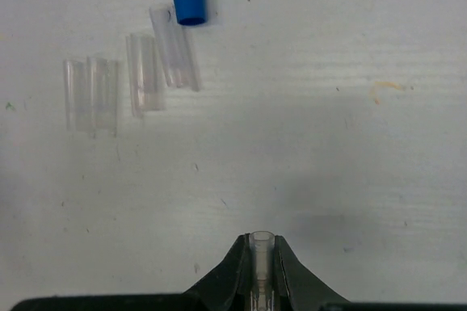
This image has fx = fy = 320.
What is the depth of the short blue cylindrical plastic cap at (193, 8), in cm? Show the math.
Actual size ≈ 1.4 cm
Edges: (175, 8), (205, 8)
Size in the image = 205 - 175 = 30 px
Depth = focal length × actual size / size in the image = 320 × 1.4 / 30 = 14.9 cm
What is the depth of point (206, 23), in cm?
16.4
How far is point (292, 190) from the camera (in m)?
0.18
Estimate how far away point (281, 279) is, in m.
0.09
